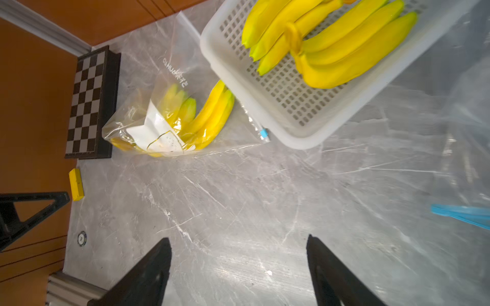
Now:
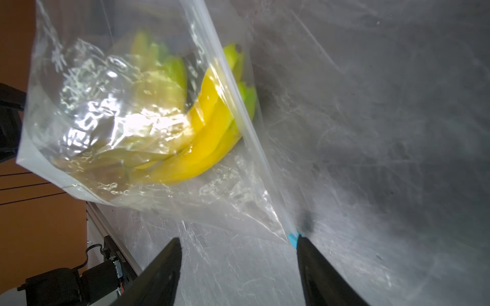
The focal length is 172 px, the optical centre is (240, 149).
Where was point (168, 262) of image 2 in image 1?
on the gripper
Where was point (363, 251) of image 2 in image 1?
[280, 206]
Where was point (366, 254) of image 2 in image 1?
[282, 207]
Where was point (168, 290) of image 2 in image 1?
on the gripper
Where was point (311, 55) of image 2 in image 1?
[249, 137]
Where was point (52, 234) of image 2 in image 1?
out of view
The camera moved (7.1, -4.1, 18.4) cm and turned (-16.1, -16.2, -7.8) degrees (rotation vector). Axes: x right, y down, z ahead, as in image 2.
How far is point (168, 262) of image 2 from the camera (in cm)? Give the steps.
In image 1: it moves with the camera, so can't triangulate
Depth: about 7.8 cm
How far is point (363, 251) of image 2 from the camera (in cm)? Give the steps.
In image 1: (280, 206)
Lens distortion: small, but non-square pixels can throw off triangulation
Depth: about 12.0 cm
